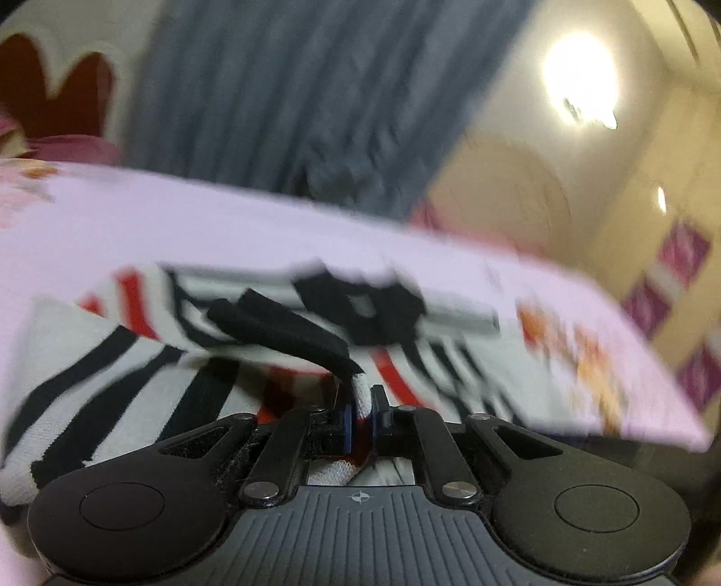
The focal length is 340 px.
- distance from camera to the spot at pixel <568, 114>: 1.40 metres.
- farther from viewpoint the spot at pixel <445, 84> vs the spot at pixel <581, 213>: The spot at pixel <581, 213>.
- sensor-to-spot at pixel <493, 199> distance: 1.69 metres.
